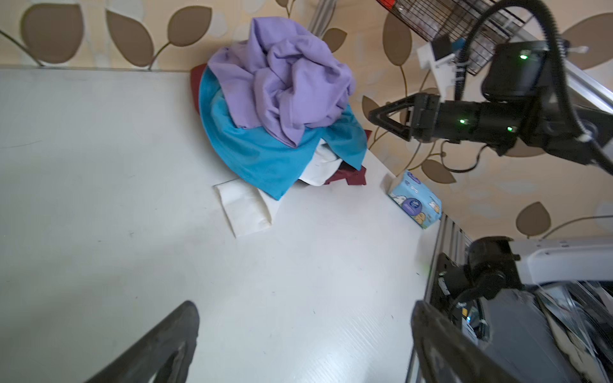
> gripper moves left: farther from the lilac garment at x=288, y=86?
no
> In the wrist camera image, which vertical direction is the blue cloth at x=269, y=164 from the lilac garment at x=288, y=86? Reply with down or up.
down
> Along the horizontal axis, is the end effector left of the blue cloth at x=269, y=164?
no
